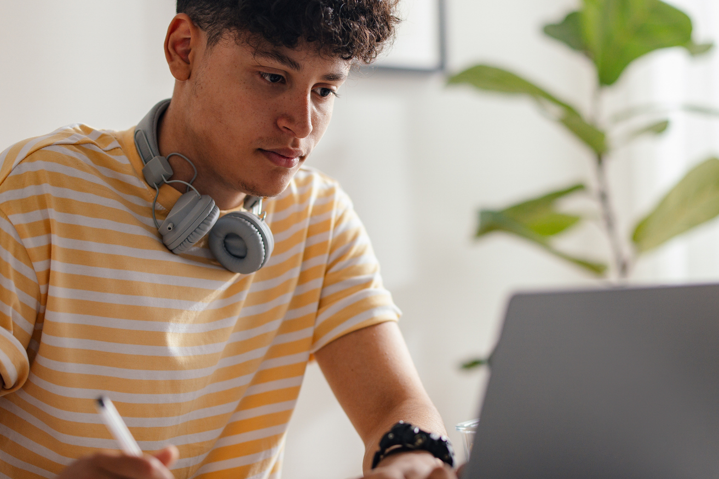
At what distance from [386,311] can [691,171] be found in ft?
3.63

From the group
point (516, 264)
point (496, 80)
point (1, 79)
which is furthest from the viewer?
point (516, 264)

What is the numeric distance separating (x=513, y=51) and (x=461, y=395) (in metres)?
0.97

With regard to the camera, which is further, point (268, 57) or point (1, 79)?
point (1, 79)

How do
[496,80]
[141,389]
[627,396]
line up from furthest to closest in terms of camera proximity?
[496,80] → [141,389] → [627,396]

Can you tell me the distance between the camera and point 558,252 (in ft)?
7.39

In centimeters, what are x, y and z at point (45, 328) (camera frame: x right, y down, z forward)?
(-37, 10, 112)

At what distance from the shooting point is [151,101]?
189 cm

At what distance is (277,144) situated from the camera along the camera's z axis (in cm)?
121

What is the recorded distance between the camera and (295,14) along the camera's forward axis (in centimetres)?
116

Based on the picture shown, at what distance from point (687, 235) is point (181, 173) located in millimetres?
1642

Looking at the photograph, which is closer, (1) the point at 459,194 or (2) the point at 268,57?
(2) the point at 268,57

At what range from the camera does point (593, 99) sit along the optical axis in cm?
246

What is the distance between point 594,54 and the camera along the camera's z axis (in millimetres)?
2228

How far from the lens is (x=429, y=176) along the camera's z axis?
2406 mm

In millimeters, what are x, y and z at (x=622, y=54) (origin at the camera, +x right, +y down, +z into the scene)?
(621, -436, 2203)

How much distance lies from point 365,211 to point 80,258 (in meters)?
1.17

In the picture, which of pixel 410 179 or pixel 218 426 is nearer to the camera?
pixel 218 426

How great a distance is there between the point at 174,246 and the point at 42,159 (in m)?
0.19

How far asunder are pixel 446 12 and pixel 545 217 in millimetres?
576

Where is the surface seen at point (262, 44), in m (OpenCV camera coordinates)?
(-0.12, -0.24, 1.18)

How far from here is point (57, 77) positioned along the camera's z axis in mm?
1759

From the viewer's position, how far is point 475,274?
251 centimetres
